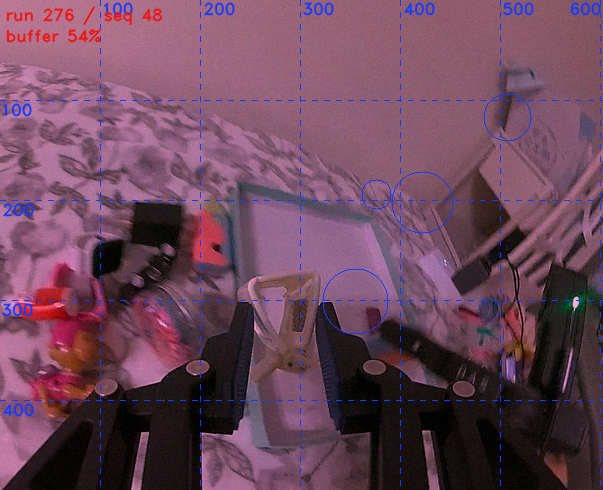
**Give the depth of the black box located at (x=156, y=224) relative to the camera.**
Close to 0.254 m.

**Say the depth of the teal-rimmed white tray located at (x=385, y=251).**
About 0.440 m from the camera.

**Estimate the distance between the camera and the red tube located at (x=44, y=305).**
I'd say 0.160 m.

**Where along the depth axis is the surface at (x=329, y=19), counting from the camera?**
0.401 m.

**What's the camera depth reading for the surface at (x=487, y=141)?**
The surface at (x=487, y=141) sits about 0.610 m away.

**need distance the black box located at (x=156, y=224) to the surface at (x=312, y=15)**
roughly 0.418 m

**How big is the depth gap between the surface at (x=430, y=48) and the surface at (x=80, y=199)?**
I'd say 0.185 m.

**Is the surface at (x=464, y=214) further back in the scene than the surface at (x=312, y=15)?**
Yes.

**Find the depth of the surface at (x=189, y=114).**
Around 0.446 m.

